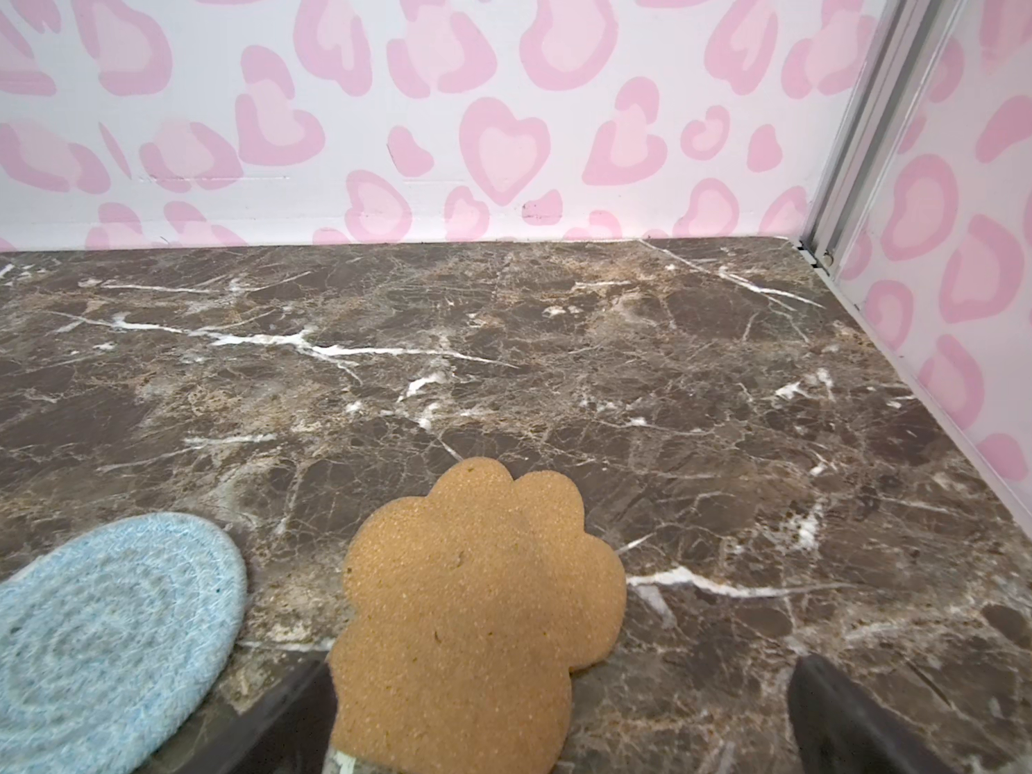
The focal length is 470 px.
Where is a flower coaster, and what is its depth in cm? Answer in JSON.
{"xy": [475, 627], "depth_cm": 17.7}
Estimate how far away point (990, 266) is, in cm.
30.7
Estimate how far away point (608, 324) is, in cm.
32.0
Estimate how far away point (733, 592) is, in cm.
19.6
